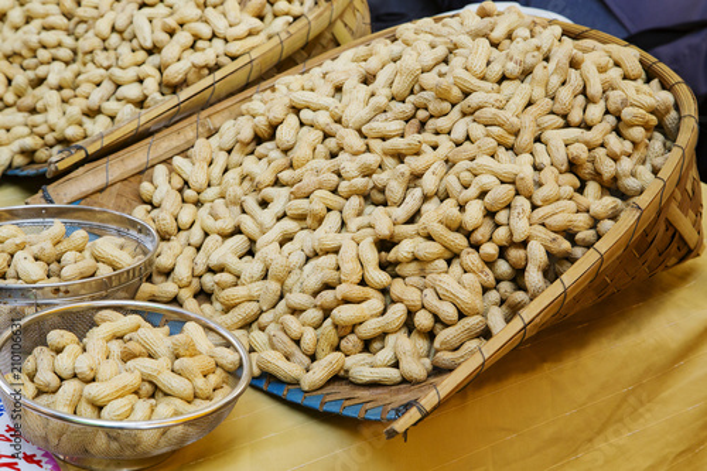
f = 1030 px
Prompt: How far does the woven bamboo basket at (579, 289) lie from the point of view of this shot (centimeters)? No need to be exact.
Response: ~77 centimeters

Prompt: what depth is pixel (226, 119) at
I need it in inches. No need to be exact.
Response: ~40 inches

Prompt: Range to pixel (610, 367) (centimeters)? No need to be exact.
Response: ~85 centimeters

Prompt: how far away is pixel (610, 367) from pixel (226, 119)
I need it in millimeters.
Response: ~440 millimeters

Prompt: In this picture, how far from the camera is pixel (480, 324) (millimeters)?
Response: ~777 millimeters

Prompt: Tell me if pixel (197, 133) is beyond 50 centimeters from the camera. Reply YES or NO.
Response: YES

